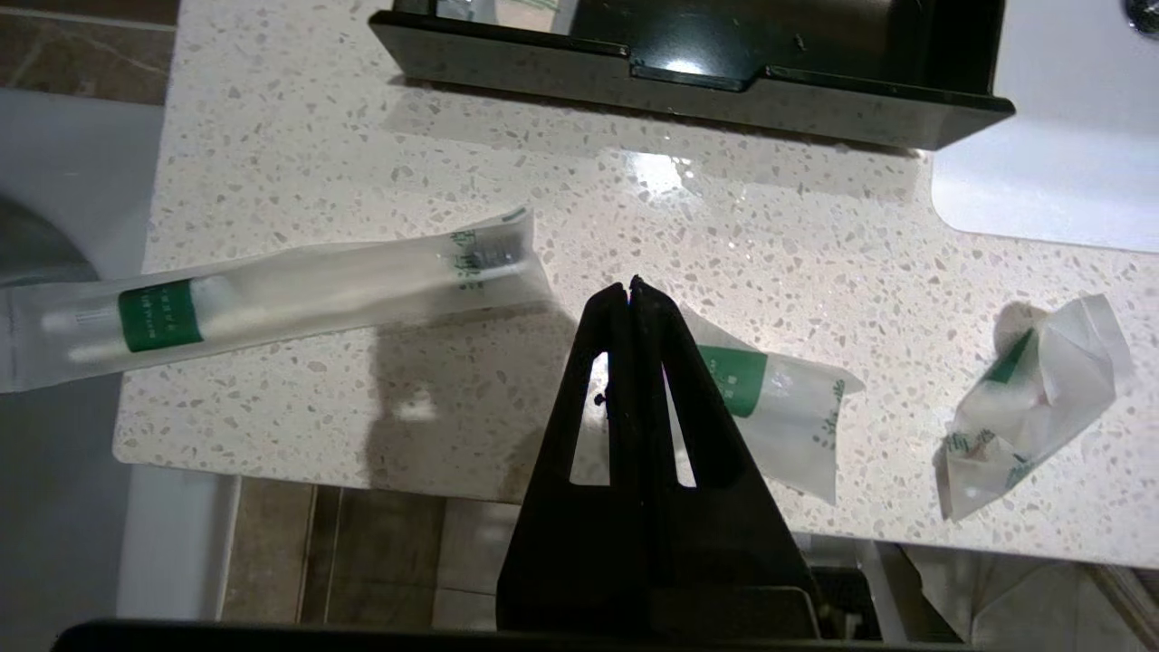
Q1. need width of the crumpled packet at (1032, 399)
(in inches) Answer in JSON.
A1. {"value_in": 1.6}

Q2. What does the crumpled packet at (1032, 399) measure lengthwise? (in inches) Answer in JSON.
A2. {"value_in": 3.4}

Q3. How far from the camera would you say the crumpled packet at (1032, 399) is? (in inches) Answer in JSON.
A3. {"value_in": 8.5}

